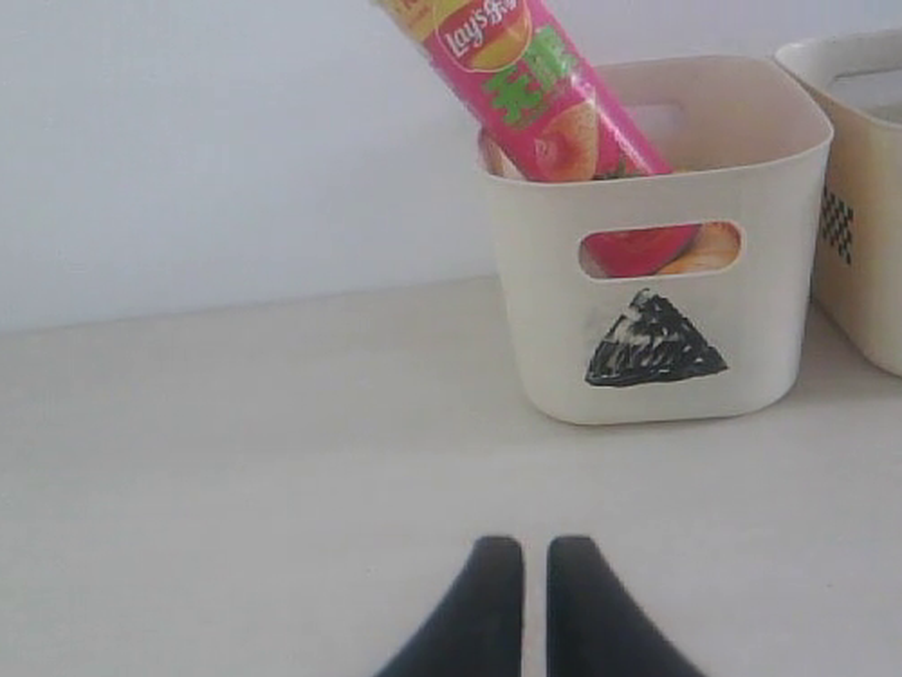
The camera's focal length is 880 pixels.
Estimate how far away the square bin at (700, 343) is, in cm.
42.8
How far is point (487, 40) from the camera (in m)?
0.448
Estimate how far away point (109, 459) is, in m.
0.510
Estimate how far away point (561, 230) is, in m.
0.412
